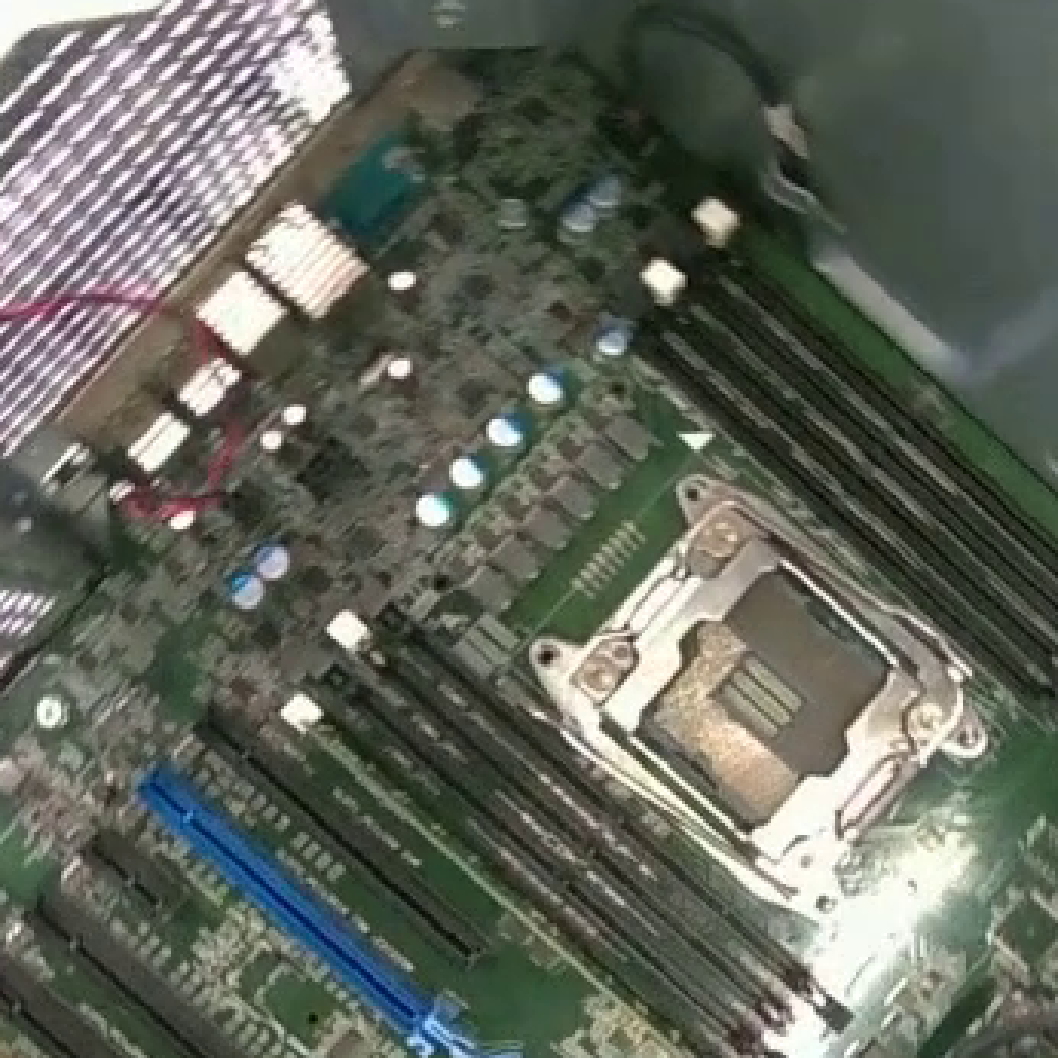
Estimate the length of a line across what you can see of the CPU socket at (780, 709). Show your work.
Actual size ≈ 8.6 cm
Opposite edges: (641, 581), (888, 808)
Size in pixels = √((888 − 641)² + (808 − 581)²) = 335 px
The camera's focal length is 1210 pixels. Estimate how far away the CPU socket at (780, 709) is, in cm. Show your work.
Distance = focal length × actual size / size in pixels = 1210 × 8.6 / 335 = 31.1 cm
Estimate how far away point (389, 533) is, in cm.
30.6
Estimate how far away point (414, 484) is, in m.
0.307
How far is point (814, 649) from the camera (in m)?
0.308
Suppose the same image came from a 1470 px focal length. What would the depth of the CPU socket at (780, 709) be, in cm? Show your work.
Distance = focal length × actual size / size in pixels = 1470 × 8.6 / 335 = 37.7 cm
